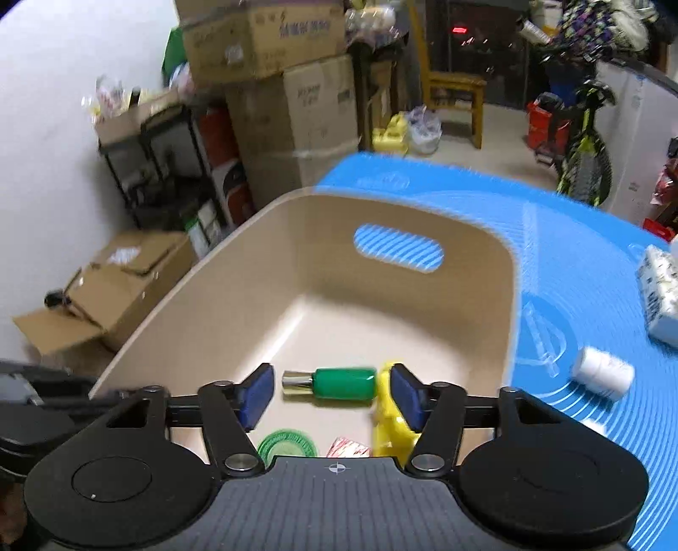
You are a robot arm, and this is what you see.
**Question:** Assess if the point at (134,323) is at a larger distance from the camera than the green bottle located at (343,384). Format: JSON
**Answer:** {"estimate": true}

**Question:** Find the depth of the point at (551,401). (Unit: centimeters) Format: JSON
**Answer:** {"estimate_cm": 23.0}

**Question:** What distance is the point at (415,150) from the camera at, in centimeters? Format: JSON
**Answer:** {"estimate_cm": 153.8}

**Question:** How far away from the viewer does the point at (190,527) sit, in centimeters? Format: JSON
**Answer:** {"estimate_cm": 3.7}

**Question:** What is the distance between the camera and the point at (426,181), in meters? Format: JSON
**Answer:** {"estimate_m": 0.495}

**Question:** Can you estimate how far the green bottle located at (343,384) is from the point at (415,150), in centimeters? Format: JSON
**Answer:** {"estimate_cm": 161.0}

